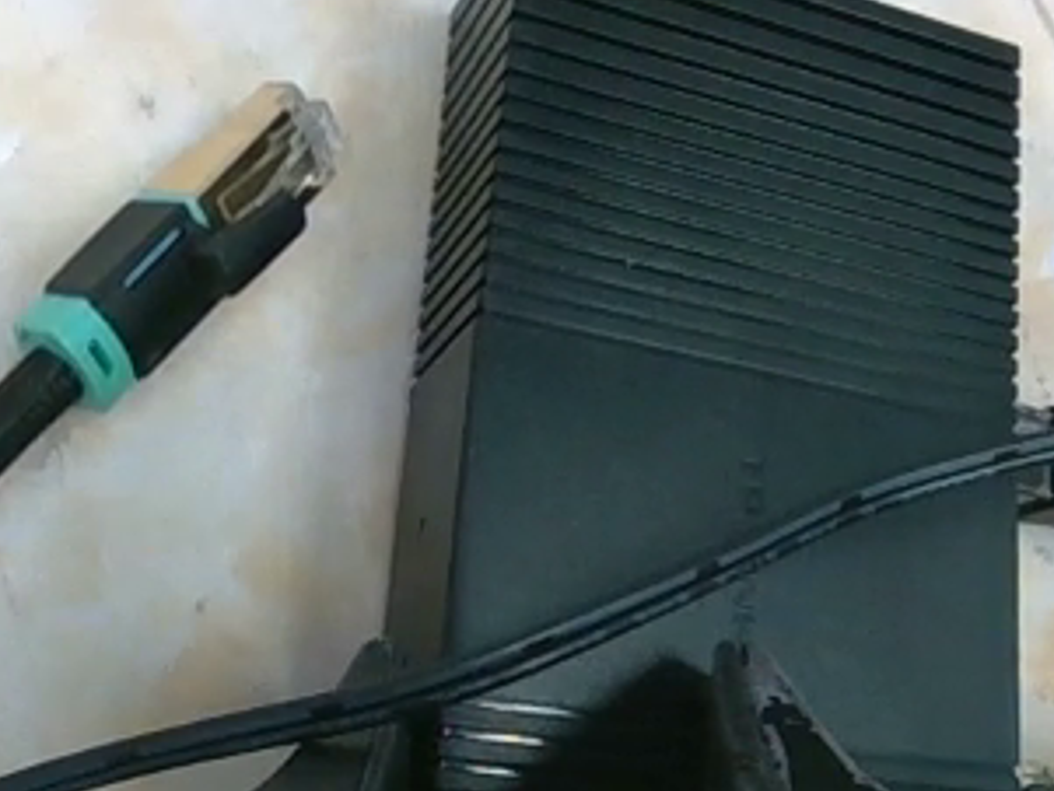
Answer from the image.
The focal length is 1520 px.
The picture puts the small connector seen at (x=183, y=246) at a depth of 0.15 m.
